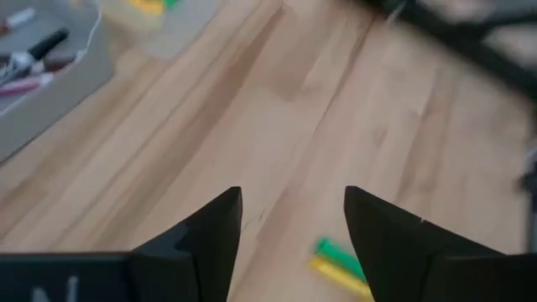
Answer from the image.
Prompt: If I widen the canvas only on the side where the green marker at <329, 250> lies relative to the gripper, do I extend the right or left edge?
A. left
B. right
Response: B. right

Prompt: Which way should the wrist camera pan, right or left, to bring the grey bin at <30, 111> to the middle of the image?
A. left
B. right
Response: A. left

